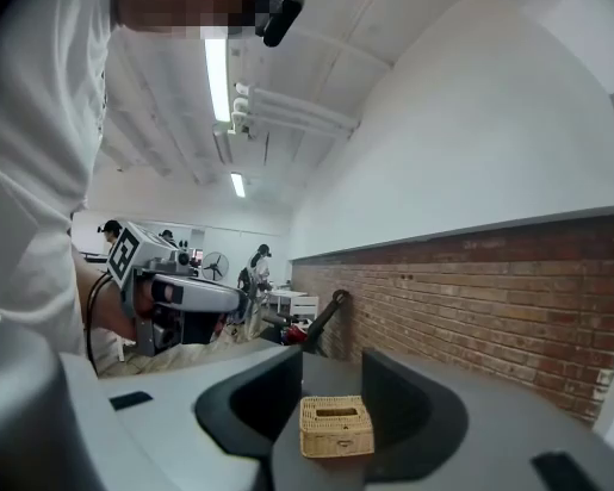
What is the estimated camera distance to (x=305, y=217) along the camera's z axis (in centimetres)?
358.9

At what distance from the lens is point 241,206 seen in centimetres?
498.2

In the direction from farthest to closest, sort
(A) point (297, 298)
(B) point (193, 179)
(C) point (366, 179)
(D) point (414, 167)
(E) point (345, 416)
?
(B) point (193, 179) > (A) point (297, 298) > (C) point (366, 179) > (D) point (414, 167) > (E) point (345, 416)

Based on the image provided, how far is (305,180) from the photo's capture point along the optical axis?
12.568ft

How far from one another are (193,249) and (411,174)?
5182 millimetres

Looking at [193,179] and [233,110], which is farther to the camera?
[193,179]

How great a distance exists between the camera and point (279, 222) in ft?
17.007

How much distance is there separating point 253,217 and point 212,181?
156.6cm

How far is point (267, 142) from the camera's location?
2.678 m

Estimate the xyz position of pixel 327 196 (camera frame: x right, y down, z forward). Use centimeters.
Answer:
(27.0, -68.5, 244.7)

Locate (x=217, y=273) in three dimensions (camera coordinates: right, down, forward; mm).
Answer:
(-2396, 709, 4606)

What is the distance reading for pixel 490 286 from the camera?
519 mm

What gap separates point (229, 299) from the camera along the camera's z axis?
183 mm

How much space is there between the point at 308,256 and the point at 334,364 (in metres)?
2.330

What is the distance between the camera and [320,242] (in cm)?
251.3

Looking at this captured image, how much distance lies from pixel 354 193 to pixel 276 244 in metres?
3.734

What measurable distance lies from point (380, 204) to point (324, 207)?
130.8 cm

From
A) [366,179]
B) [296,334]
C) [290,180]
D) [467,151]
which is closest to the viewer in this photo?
[467,151]

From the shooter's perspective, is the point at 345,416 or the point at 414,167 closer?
the point at 345,416

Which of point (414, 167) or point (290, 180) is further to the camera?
point (290, 180)

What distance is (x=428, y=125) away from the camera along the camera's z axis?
809 mm

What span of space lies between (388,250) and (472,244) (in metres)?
0.649

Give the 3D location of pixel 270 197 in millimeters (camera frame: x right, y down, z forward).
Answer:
(-1049, -1360, 5057)
